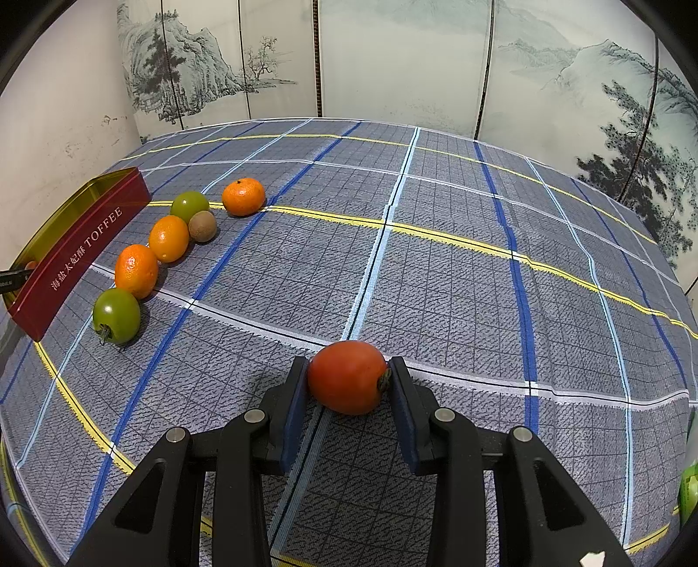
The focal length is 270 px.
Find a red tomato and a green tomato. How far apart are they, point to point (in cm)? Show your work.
Red tomato: pixel (345, 370), depth ≈ 10.0 cm
Green tomato: pixel (117, 312), depth ≈ 11.8 cm
Offset across the image ≈ 13.8 cm
Depth offset = 11.8 - 10.0 = 1.8 cm
Distance = √(offset across the image² + depth offset²) = √(13.8² + 1.8²) = 13.9 cm
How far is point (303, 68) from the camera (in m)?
0.636
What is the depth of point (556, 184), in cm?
29.8
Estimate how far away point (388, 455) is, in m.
0.101
